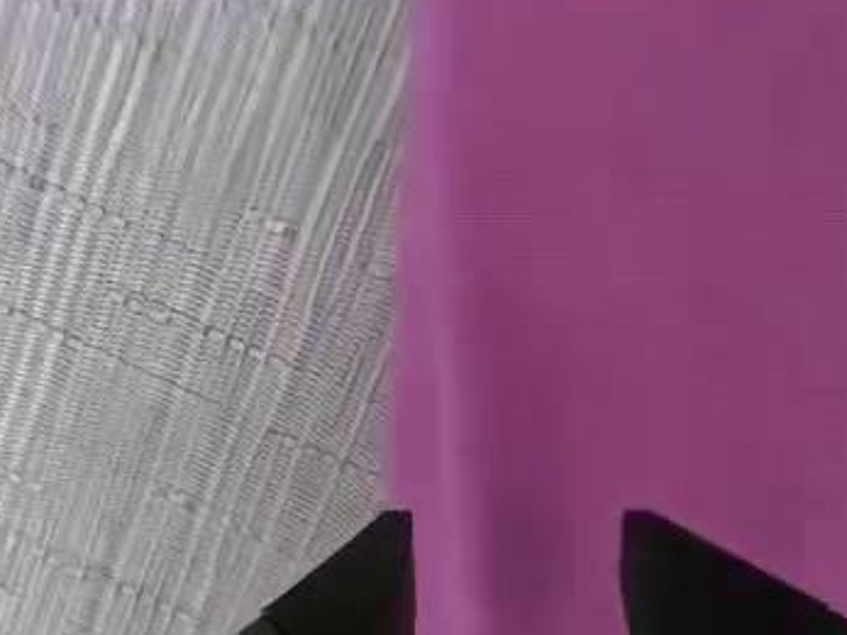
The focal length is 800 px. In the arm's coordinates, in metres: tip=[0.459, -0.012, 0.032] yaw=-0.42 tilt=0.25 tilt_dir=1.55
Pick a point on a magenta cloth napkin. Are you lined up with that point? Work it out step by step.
Magenta cloth napkin: pixel (796, 340)
Going straight down, the gripper lands at: (526, 501)
Offset right in the image ≈ 0.043 m
Offset up in the image ≈ 0.028 m
Image right, in the arm's axes = (cos(yaw), sin(yaw)) = (cos(-0.42), sin(-0.42)) = (0.913, -0.408)
Image up, in the arm's axes = (-sin(yaw), cos(yaw)) = (0.408, 0.913)
Move = offset right × image right + offset up × image up = 0.043 × (0.913, -0.408) + 0.028 × (0.408, 0.913) = (0.051, 0.008) m
New position = tip + move = (0.459, -0.012) + (0.051, 0.008) = (0.510, -0.004) m
Distance to move = √(0.051² + 0.008²) = 0.052 m
Lined up (within 0.02 m)? 0.052 ≥ 0.02, so no
